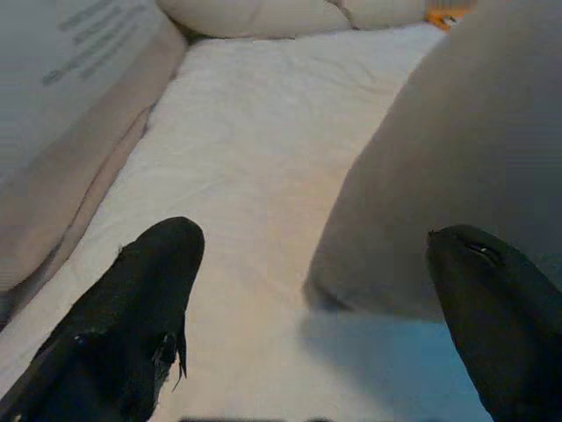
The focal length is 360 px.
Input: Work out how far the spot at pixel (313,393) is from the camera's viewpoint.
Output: 24.2 centimeters
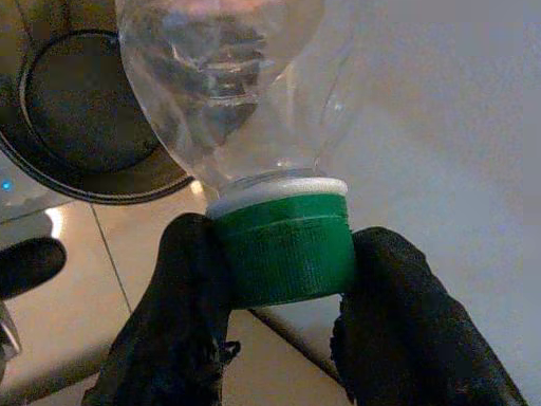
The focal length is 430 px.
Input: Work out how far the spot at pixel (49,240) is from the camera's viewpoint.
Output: 58.3 centimeters
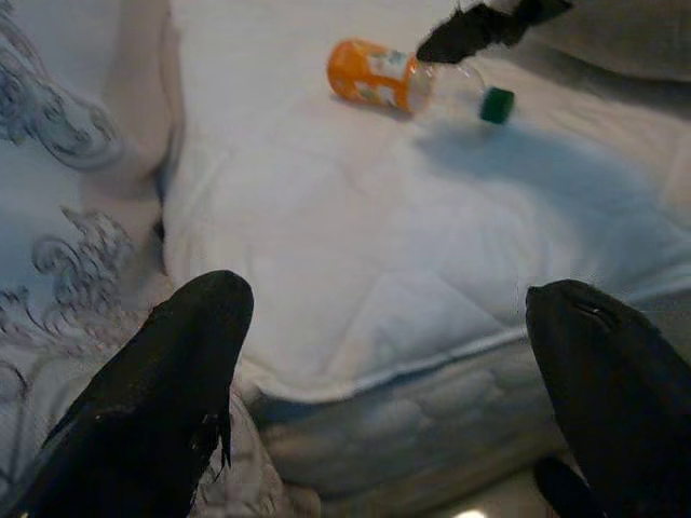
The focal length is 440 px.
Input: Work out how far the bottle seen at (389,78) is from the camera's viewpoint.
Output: 39.9 centimeters
